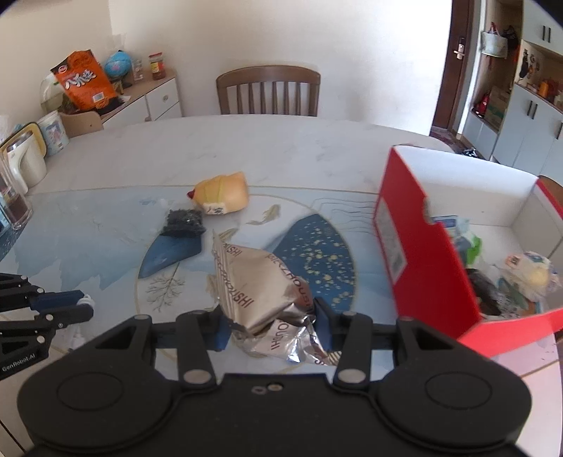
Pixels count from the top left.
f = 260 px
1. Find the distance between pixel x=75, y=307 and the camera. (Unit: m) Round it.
~0.17 meters
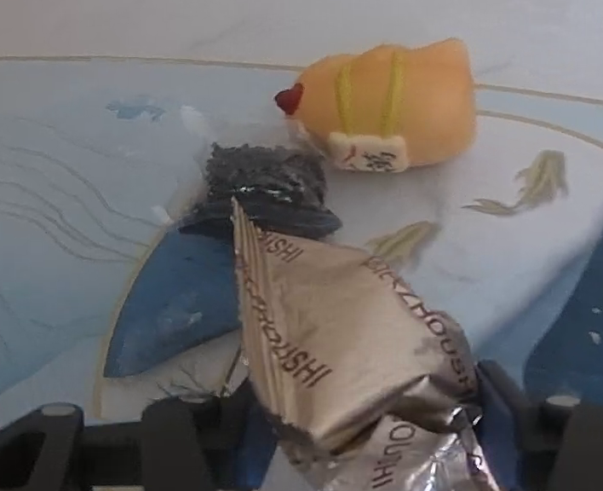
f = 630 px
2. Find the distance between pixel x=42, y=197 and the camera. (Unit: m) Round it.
~0.27 meters
